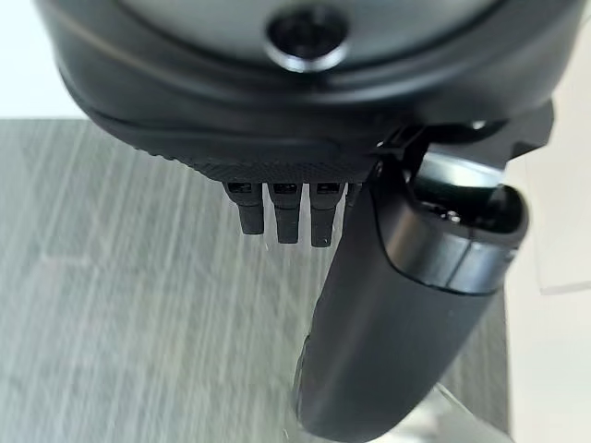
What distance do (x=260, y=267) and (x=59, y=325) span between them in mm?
427

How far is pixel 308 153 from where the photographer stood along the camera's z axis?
0.06 m

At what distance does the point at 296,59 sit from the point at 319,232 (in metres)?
0.12

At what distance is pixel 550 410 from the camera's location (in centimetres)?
44.8

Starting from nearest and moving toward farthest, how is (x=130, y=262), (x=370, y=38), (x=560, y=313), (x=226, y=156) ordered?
(x=370, y=38), (x=226, y=156), (x=560, y=313), (x=130, y=262)

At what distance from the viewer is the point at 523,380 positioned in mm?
514

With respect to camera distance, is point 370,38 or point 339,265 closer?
point 370,38

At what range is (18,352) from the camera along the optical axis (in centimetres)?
56.3

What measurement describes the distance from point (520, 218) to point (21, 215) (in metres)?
0.91

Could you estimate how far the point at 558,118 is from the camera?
0.48 m

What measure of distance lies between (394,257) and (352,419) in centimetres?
5.9

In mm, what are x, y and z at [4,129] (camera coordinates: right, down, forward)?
(-776, -265, 696)

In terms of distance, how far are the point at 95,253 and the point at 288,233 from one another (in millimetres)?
640

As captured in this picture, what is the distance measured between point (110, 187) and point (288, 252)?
44.3 centimetres

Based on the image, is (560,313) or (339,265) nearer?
(339,265)

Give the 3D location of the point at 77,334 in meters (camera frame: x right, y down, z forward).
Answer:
(-0.473, 0.206, 0.571)

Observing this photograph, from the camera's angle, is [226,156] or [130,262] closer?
[226,156]

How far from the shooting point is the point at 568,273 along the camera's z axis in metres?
0.44

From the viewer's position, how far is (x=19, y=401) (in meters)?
0.54

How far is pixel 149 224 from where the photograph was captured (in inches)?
24.80

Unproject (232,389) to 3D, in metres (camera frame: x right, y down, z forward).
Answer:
(-0.151, 0.308, 0.553)

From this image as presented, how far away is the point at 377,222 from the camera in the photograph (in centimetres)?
6.3

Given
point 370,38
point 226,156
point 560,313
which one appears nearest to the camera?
point 370,38
